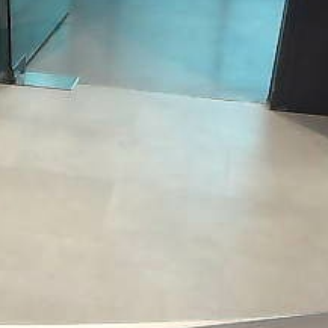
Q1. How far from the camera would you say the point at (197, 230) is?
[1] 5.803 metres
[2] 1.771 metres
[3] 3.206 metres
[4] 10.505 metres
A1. 2

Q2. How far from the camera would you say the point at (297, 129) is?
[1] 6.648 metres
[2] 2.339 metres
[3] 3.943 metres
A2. 2

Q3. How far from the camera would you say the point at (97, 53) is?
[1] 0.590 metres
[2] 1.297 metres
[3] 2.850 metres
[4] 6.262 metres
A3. 3

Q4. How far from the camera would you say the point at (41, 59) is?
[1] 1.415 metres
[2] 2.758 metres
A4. 2

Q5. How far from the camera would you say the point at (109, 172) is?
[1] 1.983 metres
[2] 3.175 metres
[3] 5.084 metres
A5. 1

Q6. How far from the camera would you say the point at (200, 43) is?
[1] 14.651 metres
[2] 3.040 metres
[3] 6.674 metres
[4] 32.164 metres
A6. 2

